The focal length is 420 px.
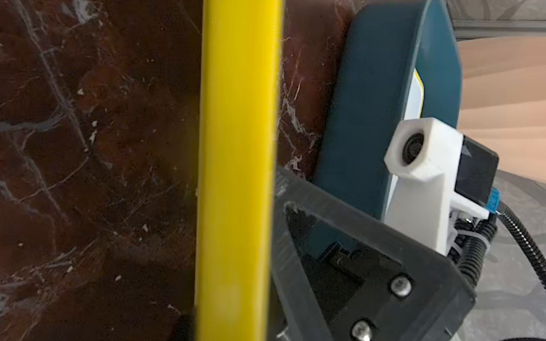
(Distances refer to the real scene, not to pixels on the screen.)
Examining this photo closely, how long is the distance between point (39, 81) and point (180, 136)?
0.290ft

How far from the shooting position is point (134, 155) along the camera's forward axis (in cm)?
20.5

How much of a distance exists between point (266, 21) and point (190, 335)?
0.065 m

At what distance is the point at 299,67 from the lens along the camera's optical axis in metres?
0.334

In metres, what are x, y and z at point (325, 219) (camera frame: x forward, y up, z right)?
(0.169, -0.016, 0.019)

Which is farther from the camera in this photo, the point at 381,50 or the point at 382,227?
the point at 381,50

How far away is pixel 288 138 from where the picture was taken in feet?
1.116

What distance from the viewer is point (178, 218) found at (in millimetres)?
245

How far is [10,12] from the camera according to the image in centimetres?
13.8

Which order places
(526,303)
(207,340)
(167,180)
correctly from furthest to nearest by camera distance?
1. (526,303)
2. (167,180)
3. (207,340)

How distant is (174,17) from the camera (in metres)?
0.208

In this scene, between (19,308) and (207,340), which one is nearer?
(207,340)

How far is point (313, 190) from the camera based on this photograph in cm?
16.8

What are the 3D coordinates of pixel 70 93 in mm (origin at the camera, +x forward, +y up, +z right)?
(167, 30, -86)

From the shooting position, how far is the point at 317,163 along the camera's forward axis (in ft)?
1.254

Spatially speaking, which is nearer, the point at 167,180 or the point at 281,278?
the point at 281,278

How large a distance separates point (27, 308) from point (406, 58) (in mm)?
300

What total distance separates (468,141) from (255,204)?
0.210 m

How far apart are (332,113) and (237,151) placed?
0.335 metres

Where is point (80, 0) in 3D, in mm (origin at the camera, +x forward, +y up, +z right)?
(161, 66, -81)

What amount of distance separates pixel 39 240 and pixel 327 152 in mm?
251

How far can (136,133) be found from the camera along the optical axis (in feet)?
0.666

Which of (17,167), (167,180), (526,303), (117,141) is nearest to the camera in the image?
(17,167)
